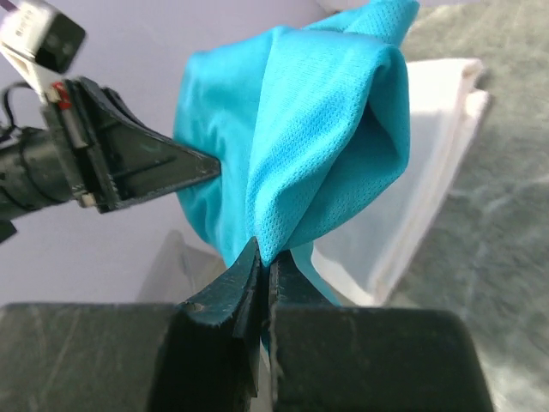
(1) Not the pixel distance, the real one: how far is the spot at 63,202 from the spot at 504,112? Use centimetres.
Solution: About 34.8 cm, straight-line.
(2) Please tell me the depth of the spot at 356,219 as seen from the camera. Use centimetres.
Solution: Estimated at 30.7 cm.
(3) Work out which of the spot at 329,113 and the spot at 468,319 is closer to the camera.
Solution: Looks like the spot at 329,113.
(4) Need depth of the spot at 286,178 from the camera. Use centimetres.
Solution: It's roughly 11.3 cm from the lens.
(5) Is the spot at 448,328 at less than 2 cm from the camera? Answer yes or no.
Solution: No.
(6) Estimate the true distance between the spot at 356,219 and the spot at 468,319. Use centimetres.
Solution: The distance is about 11.8 cm.
